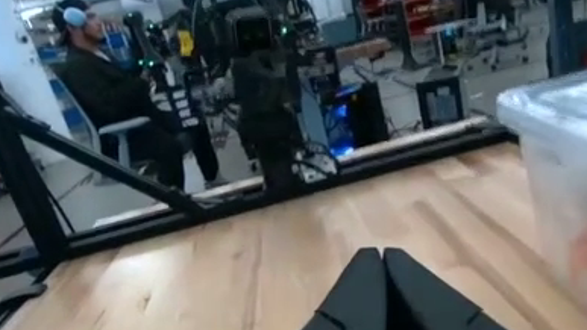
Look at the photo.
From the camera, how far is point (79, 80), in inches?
Approx. 95.2 inches.
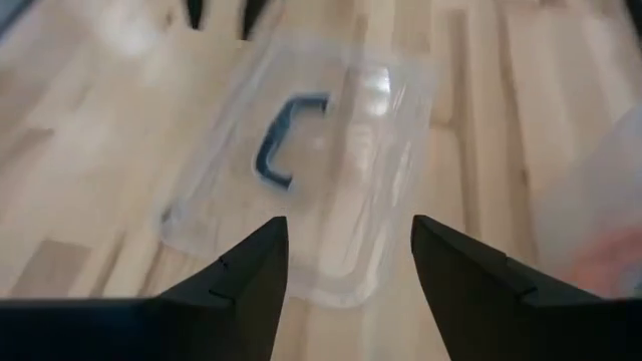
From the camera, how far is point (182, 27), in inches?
Approx. 15.5 inches.
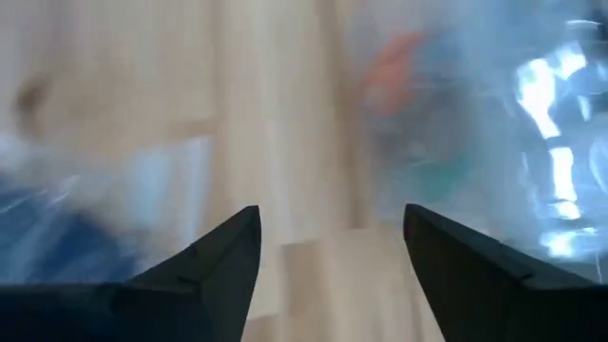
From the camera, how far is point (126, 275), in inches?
Approx. 8.2 inches.
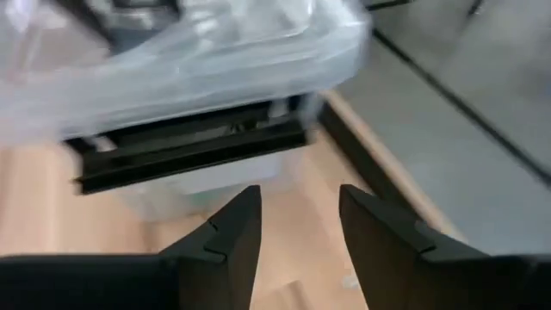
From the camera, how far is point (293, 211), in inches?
Approx. 10.0 inches.
